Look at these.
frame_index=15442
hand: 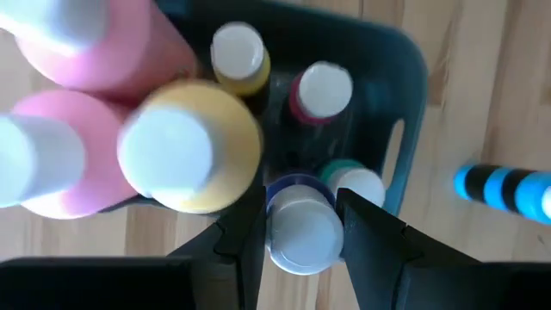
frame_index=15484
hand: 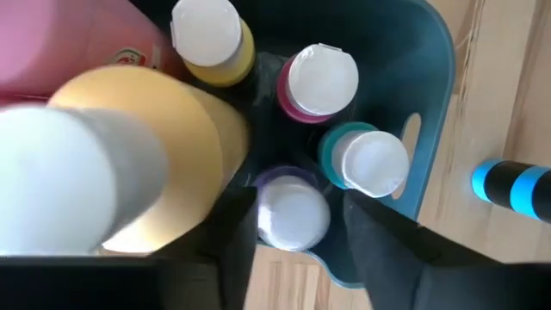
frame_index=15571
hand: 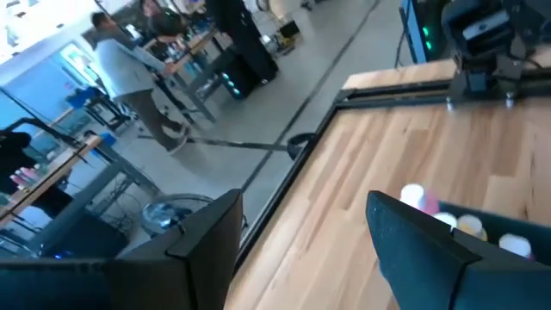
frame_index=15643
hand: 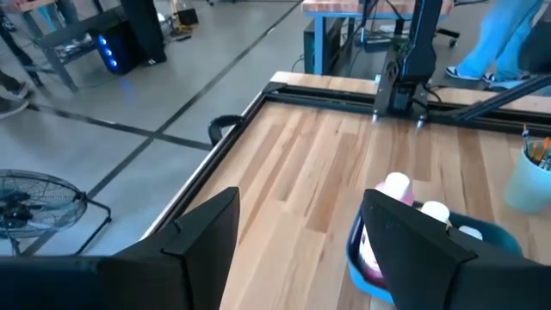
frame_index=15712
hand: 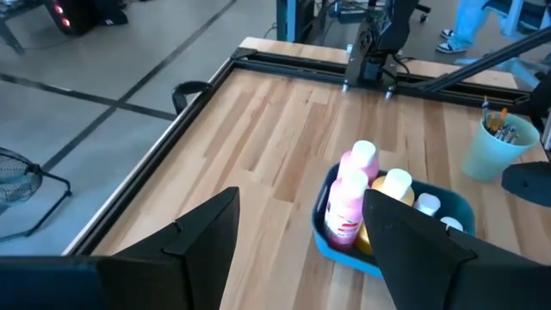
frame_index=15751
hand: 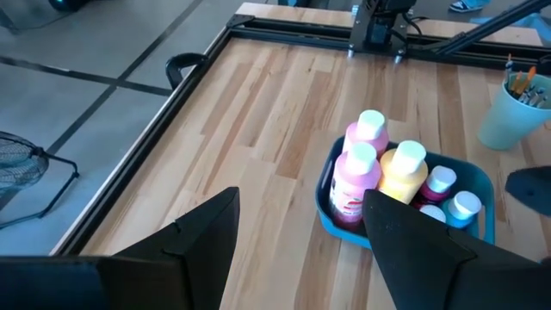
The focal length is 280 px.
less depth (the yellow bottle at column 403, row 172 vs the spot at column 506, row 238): The yellow bottle at column 403, row 172
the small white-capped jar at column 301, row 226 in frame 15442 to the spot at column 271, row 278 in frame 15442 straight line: 18.1 cm
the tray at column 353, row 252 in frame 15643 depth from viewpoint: 39.8 cm
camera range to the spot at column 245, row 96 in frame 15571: 371.5 cm
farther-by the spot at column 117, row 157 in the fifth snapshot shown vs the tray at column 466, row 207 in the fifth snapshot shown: 132.3 cm
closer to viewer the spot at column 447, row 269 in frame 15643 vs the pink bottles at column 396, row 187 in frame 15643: The spot at column 447, row 269 in frame 15643
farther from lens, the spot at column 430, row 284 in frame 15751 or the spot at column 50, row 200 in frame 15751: The spot at column 50, row 200 in frame 15751
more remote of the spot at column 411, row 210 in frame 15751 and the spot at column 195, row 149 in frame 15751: The spot at column 195, row 149 in frame 15751
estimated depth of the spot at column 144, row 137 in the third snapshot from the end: 220.8 cm
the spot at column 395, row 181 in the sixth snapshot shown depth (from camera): 28.7 cm
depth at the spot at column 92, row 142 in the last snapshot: 167.9 cm
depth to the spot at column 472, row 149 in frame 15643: 59.8 cm
